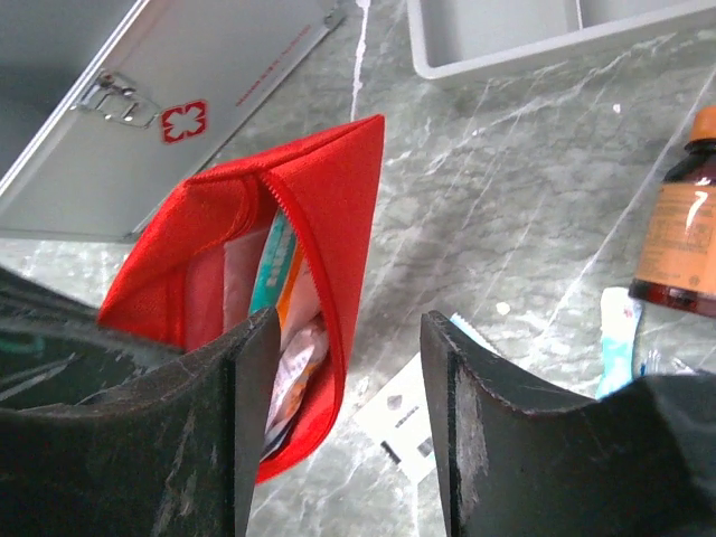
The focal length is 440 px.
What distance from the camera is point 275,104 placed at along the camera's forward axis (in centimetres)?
32.3

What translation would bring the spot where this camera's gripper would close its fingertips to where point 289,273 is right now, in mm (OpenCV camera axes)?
(-29, -13, 32)

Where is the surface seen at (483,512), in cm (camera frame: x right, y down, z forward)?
(2.0, 4.2, 7.5)

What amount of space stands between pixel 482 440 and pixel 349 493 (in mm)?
268

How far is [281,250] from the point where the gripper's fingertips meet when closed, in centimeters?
4.9

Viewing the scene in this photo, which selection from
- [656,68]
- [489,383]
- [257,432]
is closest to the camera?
[489,383]

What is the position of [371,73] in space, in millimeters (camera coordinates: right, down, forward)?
(4, -130, 297)

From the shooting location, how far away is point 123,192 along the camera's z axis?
31.2cm

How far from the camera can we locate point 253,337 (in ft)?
0.395

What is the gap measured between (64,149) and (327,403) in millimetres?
210

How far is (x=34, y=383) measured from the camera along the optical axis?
0.148m

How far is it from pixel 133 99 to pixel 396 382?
9.15 inches

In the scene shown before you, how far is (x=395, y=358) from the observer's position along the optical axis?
0.961 ft

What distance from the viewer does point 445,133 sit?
28.1cm

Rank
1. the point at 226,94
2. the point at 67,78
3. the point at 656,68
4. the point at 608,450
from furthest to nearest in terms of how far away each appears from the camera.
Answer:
the point at 67,78 > the point at 226,94 > the point at 656,68 > the point at 608,450

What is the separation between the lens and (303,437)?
0.186m

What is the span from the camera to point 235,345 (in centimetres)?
11.0

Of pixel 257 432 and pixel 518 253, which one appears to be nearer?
pixel 257 432

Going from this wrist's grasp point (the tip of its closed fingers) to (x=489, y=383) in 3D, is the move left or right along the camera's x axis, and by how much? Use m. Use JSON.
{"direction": "right", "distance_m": 0.026}

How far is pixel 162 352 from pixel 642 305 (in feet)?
0.797

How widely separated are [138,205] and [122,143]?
7.3 cm

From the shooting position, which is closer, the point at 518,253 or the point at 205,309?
the point at 205,309

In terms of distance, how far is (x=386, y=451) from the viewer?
0.968ft

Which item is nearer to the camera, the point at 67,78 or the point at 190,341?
the point at 190,341

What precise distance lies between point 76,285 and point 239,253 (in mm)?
310

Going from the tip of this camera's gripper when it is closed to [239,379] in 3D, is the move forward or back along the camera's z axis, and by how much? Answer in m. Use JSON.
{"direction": "back", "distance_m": 0.042}

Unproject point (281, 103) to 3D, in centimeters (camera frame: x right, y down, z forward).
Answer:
(-6.2, -11.9, 32.1)
